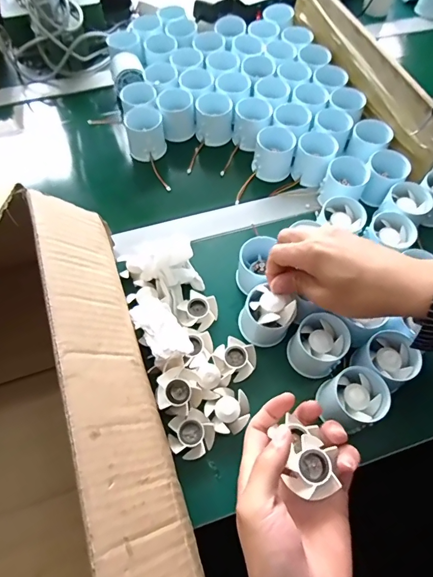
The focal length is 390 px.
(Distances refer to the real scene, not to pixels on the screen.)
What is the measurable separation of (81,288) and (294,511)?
0.251 m

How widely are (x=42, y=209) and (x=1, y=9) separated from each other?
0.552m

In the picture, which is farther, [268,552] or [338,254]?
[338,254]

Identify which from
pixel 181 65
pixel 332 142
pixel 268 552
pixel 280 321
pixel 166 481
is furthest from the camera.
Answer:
pixel 181 65

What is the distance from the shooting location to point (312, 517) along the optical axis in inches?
11.36

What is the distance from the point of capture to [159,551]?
27.0cm

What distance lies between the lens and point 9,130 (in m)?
0.702

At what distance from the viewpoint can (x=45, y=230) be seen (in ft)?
1.173

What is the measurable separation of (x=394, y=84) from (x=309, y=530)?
53.1 centimetres

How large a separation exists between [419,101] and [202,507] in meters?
0.525

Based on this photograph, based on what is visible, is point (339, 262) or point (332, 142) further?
point (332, 142)

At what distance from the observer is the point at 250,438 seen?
32.9cm

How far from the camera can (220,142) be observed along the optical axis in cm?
58.9

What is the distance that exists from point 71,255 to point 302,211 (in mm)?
304

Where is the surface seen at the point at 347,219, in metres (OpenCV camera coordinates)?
(0.157, -0.083, 0.472)

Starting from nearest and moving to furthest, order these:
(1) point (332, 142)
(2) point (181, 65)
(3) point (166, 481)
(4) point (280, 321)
(3) point (166, 481), (4) point (280, 321), (1) point (332, 142), (2) point (181, 65)

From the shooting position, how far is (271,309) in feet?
1.257

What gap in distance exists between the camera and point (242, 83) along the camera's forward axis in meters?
0.587

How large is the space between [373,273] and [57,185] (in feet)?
2.457

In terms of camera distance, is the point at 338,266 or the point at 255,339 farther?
the point at 255,339

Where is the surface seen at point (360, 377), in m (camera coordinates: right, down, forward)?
(0.139, 0.086, 0.379)

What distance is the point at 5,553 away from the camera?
33.9 centimetres

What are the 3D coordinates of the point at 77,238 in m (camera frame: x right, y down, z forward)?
(-0.137, -0.049, 0.386)
